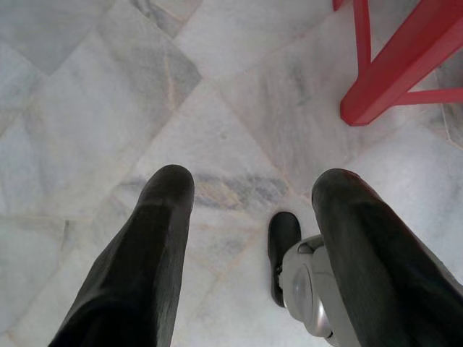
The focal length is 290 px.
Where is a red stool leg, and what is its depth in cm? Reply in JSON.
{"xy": [430, 35], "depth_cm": 39.0}
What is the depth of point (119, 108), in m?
0.733
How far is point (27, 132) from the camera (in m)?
0.756
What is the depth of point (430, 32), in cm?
38.6
